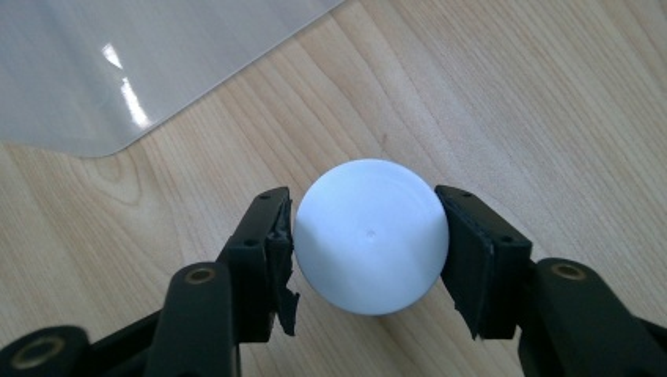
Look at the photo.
The surface at x=401, y=43 farther than the round white cap at x=370, y=236 by (inches)? Return JSON.
Answer: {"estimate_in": 2.8}
Say the depth of the surface at x=21, y=212. Answer in inches. Return JSON.
Answer: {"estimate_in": 5.7}
What depth does the camera see the surface at x=244, y=327 at (inches)? Return JSON.
Answer: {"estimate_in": 2.9}
Depth of the surface at x=420, y=93 from the viewer (inches)? Return JSON.
Answer: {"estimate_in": 5.7}
Need depth of the surface at x=320, y=96 from the camera. Answer in inches. Return JSON.
Answer: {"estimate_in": 5.8}
Is the surface at x=456, y=203 farther from the camera than the surface at x=169, y=178? Return JSON.
Answer: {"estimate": false}
